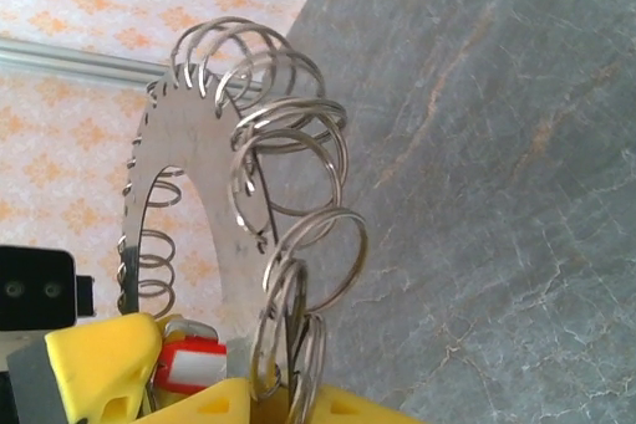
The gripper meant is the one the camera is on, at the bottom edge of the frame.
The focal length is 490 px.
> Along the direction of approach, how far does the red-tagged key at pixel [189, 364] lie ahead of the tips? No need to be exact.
6 centimetres
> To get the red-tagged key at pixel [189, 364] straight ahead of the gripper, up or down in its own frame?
down
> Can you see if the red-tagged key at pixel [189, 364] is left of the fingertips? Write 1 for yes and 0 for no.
1
